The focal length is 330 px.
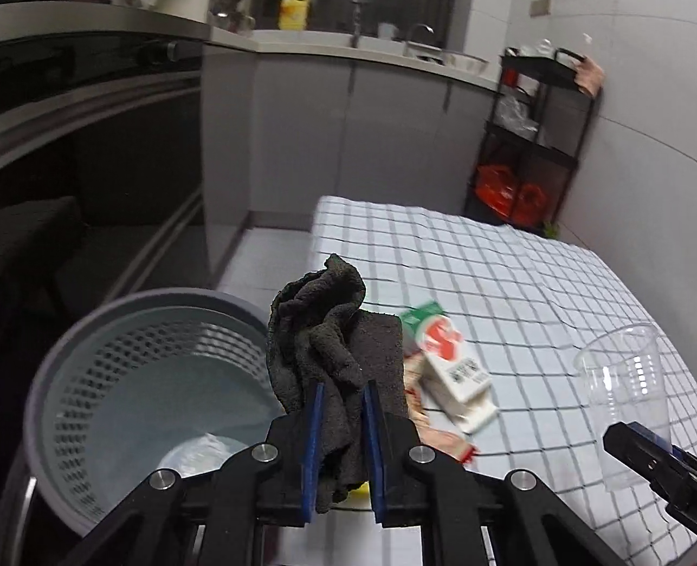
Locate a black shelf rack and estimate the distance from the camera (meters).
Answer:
(537,132), 0.780 meters

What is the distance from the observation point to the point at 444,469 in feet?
0.227

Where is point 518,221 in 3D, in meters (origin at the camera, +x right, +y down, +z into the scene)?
(0.546, -0.205, 0.965)

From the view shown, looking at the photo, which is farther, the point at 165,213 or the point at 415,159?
the point at 415,159

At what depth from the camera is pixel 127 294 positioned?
1.489 feet

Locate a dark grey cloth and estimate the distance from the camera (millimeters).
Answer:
(334, 339), 122 millimeters

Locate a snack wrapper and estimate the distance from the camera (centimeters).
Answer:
(443, 434), 22.2 centimeters

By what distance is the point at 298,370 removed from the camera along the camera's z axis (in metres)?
0.128

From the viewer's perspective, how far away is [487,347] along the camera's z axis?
0.349 metres

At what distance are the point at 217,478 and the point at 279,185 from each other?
1.307 meters

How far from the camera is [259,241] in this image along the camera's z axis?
1.288 m

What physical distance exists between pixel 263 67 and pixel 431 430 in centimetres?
123.1

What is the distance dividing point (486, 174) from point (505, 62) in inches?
17.60

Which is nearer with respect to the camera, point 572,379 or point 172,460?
point 572,379

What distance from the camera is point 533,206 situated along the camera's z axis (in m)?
0.939

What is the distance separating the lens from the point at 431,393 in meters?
0.287

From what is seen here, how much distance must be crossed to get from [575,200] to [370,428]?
109.9 cm

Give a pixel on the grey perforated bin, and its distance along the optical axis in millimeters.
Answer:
[72, 355], 240 millimeters

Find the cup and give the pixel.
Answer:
(624, 377)

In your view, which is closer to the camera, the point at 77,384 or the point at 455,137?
the point at 77,384

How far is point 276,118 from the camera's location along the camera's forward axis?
1.112 m

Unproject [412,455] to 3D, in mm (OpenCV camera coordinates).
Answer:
(16, 43, 75)
